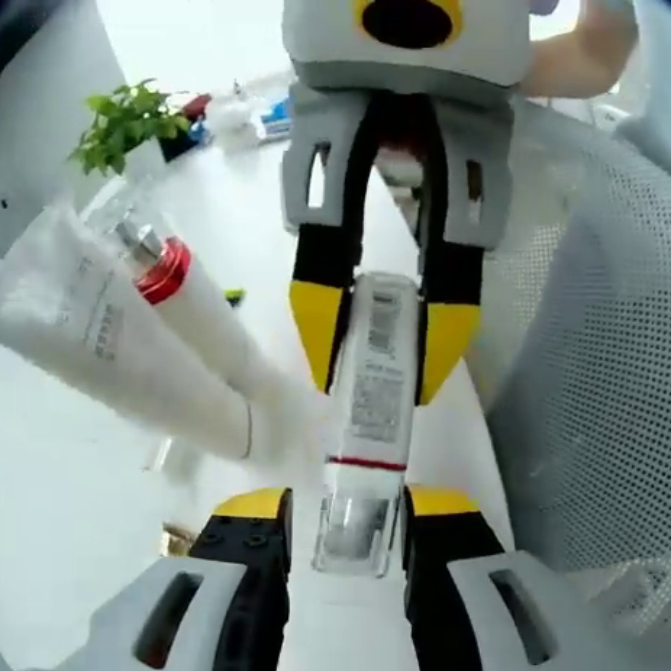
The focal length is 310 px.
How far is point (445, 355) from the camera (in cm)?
11.1
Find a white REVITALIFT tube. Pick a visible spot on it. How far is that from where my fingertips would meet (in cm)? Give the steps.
Where the fingertips would meet: pixel (330, 474), depth ≈ 12.4 cm
White REVITALIFT tube: pixel (378, 365), depth ≈ 10.7 cm
Forward = object depth − fingertip depth = 10.7 − 12.4 = -1.7 cm
Right of the fingertips ≈ 1.7 cm
Down from the fingertips ≈ -4.7 cm
Straight-line distance = √(forward² + right² + down²) = √((-1.7)² + 1.7² + (-4.7)²) = 5.3 cm
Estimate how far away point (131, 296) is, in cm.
9.7
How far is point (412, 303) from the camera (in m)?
0.118
